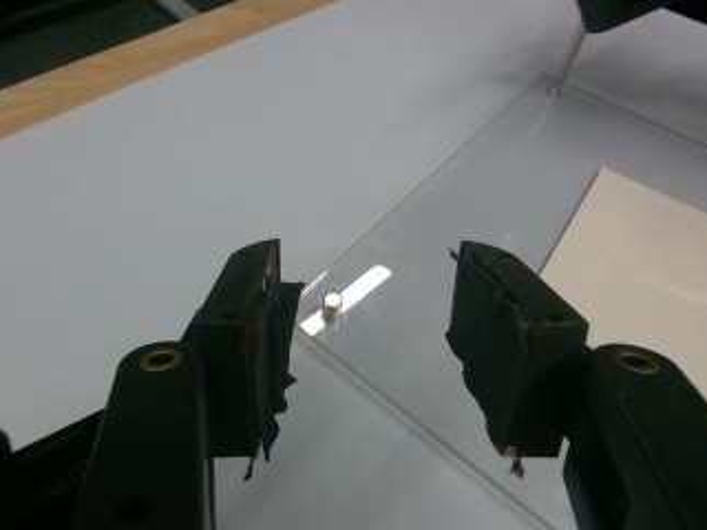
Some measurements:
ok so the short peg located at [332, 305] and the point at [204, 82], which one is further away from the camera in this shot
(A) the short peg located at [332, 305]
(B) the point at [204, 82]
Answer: B
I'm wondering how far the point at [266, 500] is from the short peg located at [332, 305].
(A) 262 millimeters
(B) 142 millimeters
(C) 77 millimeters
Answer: C
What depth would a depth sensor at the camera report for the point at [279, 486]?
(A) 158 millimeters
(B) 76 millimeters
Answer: A
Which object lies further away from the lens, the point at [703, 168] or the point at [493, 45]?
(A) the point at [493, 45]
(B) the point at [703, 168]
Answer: A
